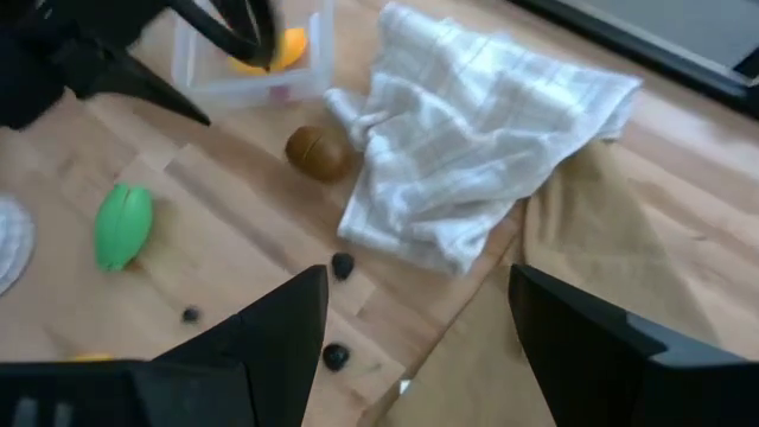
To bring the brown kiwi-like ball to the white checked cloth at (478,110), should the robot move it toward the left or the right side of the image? Right
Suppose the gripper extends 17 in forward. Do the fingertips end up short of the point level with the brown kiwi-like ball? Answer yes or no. No
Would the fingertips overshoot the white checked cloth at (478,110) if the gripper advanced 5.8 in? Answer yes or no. No
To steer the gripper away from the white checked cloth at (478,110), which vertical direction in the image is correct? Down
